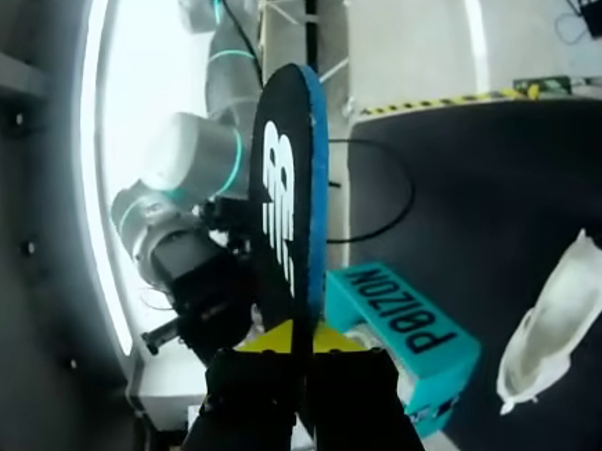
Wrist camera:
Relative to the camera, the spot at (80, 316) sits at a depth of 252 centimeters.
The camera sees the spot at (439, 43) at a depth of 126 centimeters.
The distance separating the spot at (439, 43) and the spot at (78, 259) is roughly 358 centimeters.
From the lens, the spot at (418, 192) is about 59 centimeters away.
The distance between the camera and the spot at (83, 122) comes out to 206 centimeters.
